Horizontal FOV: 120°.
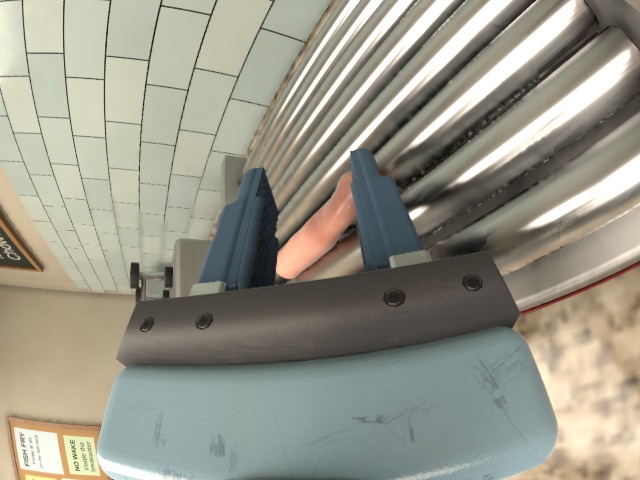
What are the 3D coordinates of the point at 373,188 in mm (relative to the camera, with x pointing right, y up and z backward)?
(20, 19, -110)

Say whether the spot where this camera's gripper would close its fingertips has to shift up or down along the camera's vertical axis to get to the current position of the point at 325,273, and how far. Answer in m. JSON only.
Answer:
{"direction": "down", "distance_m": 0.052}

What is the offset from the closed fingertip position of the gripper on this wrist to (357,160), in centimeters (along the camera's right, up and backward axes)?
(2.1, 0.6, 2.1)

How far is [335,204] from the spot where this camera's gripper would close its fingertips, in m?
0.021

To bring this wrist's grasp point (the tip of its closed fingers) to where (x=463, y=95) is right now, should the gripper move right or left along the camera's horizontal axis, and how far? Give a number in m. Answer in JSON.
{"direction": "right", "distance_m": 0.068}

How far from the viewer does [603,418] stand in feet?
0.411

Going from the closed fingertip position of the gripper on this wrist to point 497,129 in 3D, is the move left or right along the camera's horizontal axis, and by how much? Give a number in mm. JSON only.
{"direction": "right", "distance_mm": 74}

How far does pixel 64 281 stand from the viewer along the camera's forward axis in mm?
1142

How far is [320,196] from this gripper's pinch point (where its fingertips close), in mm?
83

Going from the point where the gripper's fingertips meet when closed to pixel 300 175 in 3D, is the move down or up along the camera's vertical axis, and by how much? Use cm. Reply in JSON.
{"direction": "up", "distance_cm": 2.8}

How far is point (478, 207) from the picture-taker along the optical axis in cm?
14.6

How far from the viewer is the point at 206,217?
34.02 inches

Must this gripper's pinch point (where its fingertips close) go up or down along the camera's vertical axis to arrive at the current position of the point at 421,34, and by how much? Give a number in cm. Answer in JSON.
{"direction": "up", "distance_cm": 9.1}

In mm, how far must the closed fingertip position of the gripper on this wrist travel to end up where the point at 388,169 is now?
44

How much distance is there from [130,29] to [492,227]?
1.668 ft

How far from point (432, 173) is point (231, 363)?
117 mm

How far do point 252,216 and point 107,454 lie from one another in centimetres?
9.1

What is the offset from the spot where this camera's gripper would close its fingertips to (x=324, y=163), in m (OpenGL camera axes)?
(0.007, 0.027, -0.066)

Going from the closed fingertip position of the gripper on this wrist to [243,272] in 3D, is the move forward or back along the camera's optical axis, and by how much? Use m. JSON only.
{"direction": "back", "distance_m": 0.059}

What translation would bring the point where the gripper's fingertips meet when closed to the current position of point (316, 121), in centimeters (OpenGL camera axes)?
(0.1, 7.3, -9.8)
